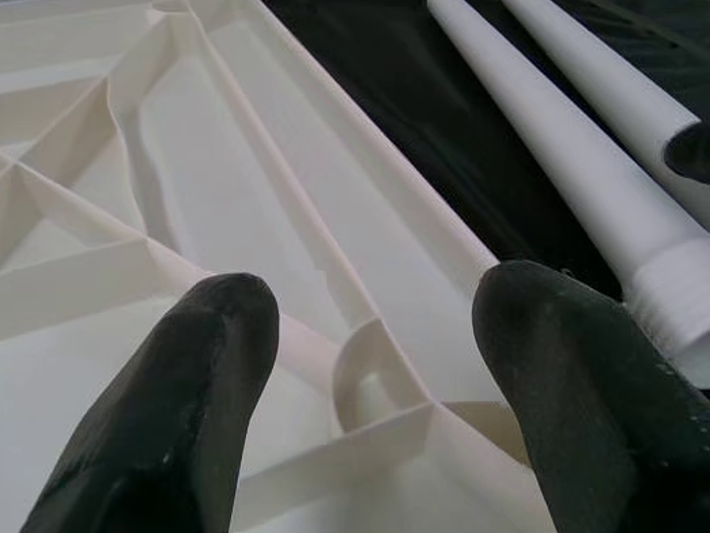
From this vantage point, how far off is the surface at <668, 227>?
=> It's roughly 21.1 centimetres from the lens.
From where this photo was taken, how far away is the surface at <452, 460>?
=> 15.8 centimetres or so.
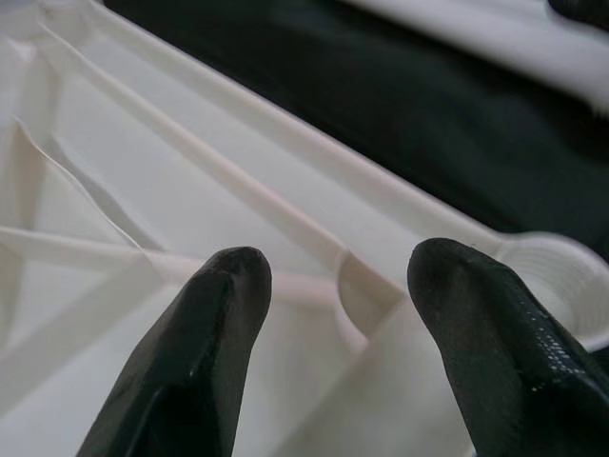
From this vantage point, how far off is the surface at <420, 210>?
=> It's roughly 18.4 centimetres from the lens.
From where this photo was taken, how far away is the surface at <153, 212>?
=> 21.3 centimetres or so.
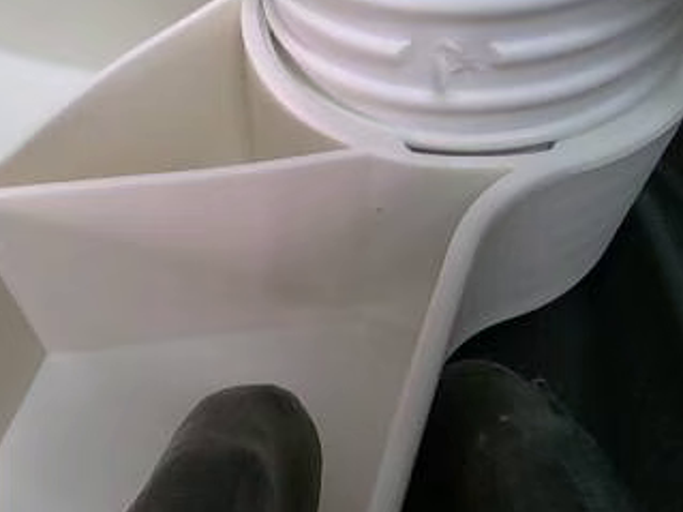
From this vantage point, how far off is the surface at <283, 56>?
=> It's roughly 11.5 centimetres from the lens.
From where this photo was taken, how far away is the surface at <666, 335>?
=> 12.1 centimetres or so.
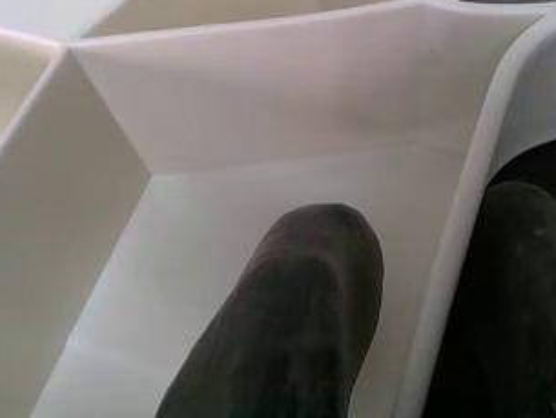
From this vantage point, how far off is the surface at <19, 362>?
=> It's roughly 12.2 centimetres from the lens.
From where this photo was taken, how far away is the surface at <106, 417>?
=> 12.3 centimetres or so.
